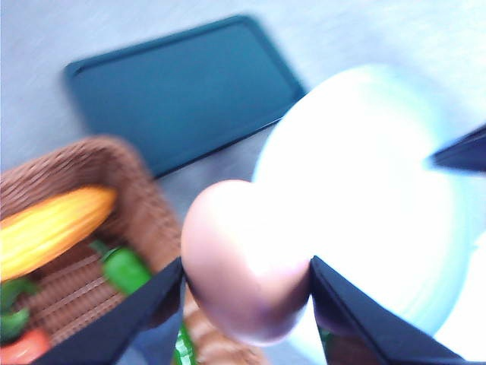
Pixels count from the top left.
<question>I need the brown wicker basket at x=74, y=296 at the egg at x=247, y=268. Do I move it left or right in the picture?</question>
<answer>right</answer>
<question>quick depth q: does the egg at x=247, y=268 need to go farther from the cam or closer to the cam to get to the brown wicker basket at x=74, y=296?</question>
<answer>farther</answer>
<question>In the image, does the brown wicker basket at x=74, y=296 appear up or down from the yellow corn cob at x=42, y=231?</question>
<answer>down</answer>
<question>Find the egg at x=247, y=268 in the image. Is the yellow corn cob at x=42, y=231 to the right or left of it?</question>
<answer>left</answer>
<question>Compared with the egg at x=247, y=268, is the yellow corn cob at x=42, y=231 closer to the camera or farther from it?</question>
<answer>farther</answer>
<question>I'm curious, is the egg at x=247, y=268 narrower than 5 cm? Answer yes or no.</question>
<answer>yes</answer>
